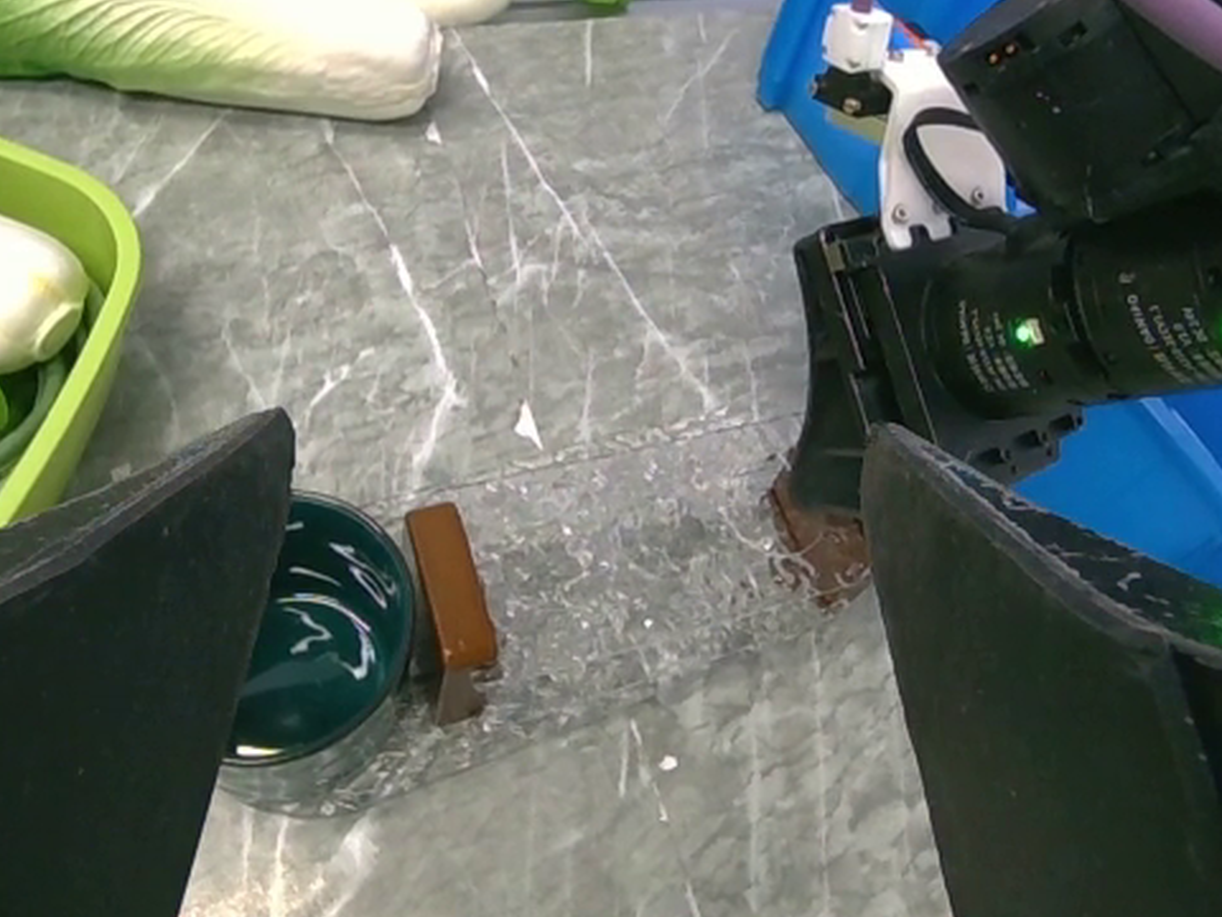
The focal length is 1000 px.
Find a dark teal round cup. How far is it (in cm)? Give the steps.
Location: (332, 648)
Opposite edges: (290, 808), (368, 515)
Span in the image = sqrt((368 - 290)^2 + (808 - 515)^2) = 303 px
Real span: about 10.8 cm
Distance from the camera = focal length * real span / span in the image = 1000 * 10.8 / 303 = 35.6 cm
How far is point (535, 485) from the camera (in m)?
0.457
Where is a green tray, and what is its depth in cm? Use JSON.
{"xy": [11, 179], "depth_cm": 41.4}
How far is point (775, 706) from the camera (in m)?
0.419
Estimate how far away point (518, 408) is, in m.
0.478
